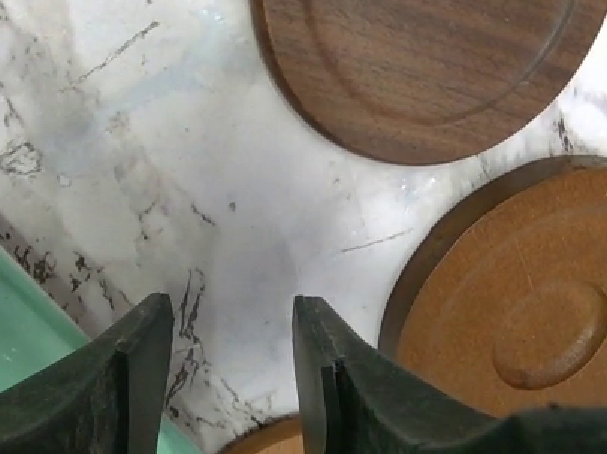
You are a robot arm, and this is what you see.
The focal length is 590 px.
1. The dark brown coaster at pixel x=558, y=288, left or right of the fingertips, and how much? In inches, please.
Right: 3.9 in.
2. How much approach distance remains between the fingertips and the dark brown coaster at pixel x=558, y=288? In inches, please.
0.6 in.
